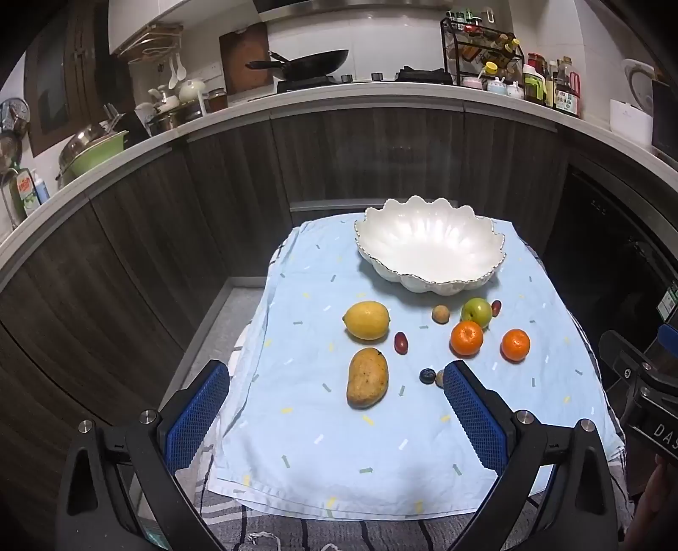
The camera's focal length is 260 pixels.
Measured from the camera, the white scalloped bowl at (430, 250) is 492 millimetres away.
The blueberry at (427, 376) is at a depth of 296 millimetres.
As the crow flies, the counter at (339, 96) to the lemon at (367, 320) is 624 millimetres.
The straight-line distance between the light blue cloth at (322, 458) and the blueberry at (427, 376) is 159 millimetres.
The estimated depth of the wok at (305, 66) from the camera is 675 millimetres.
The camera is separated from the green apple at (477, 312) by 328 millimetres.
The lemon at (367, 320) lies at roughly 337 millimetres from the camera.
